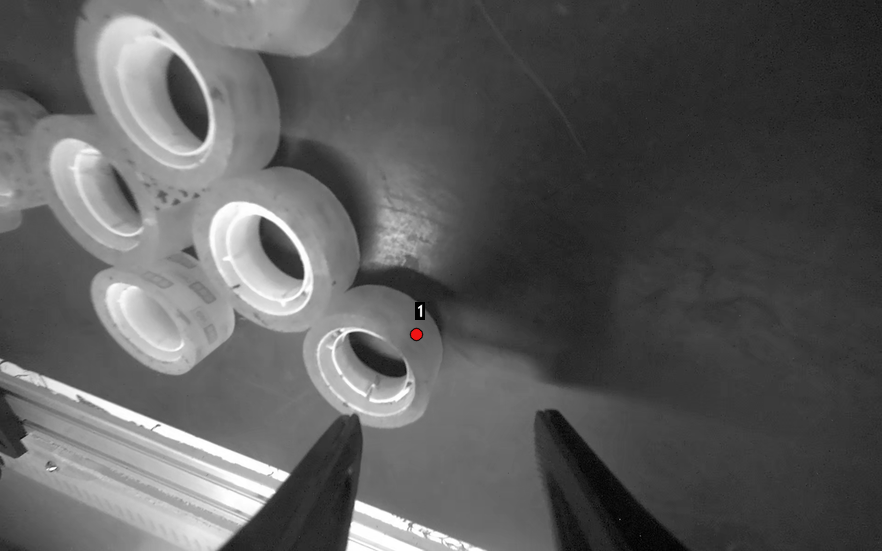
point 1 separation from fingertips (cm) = 3
